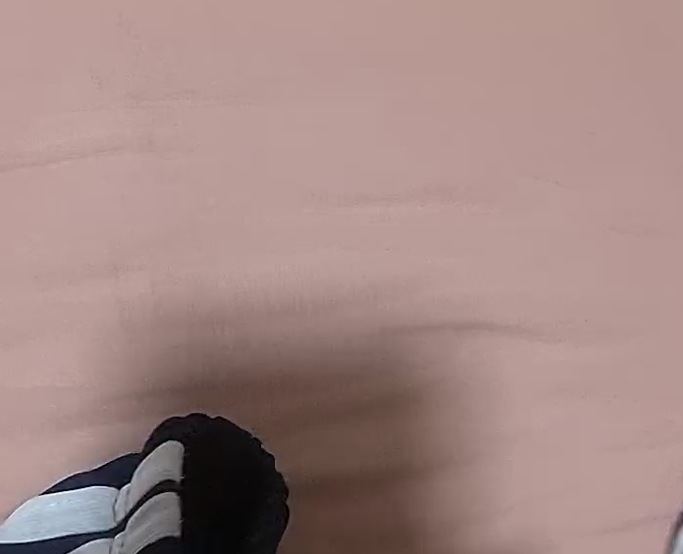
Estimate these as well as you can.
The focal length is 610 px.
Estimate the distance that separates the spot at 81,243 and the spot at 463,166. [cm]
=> I get 11.7 cm.
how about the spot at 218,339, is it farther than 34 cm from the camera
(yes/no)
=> No
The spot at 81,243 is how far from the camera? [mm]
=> The camera is 150 mm from the spot at 81,243.
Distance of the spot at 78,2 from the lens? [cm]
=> The camera is 15.9 cm from the spot at 78,2.
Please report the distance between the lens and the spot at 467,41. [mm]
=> About 200 mm from the camera.
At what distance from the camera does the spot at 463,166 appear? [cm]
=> 19.0 cm or so.
